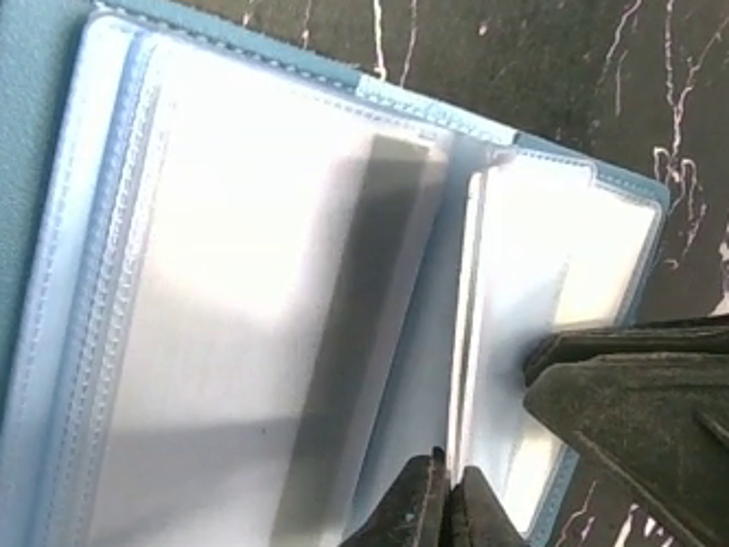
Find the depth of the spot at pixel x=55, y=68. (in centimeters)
12.6 cm
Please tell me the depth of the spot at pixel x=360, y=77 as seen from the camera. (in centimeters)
15.5 cm
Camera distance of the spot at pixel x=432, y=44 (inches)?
6.4 in
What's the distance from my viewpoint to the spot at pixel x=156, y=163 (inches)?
5.2 in
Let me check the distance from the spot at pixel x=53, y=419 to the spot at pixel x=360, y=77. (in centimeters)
7.6 cm
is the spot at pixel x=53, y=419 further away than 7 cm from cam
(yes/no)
yes
